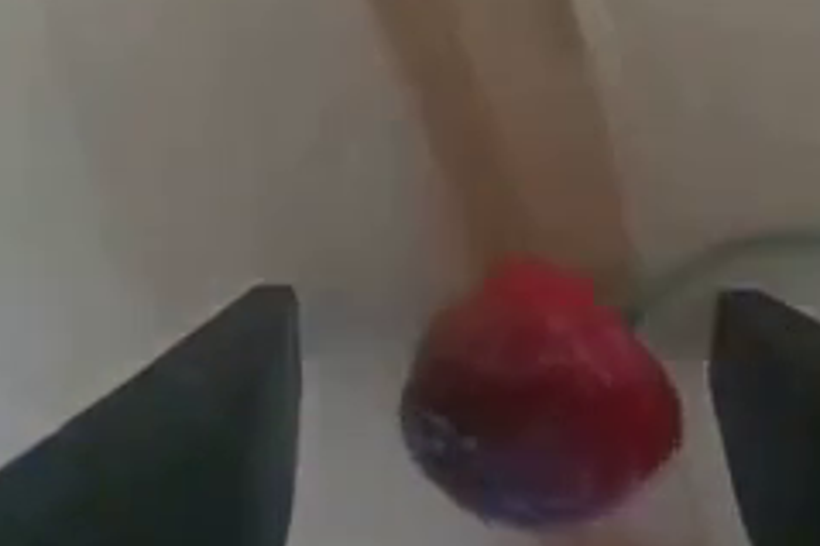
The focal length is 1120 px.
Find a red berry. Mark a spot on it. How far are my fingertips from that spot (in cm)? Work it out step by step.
Where the fingertips would meet: pixel (533, 343), depth: about 10.9 cm
Red berry: pixel (533, 400), depth: about 9.8 cm
Ahead = object depth - fingertip depth = 9.8 - 10.9 = -1.1 cm
Right of the fingertips: about -0.1 cm
Down from the fingertips: about 0.3 cm
Straight-line distance = sqrt(ahead^2 + right^2 + down^2) = sqrt((-1.1)^2 + (-0.1)^2 + 0.3^2) = 1.1 cm
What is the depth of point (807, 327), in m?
0.091
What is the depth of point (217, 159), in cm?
10.8
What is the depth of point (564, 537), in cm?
11.9
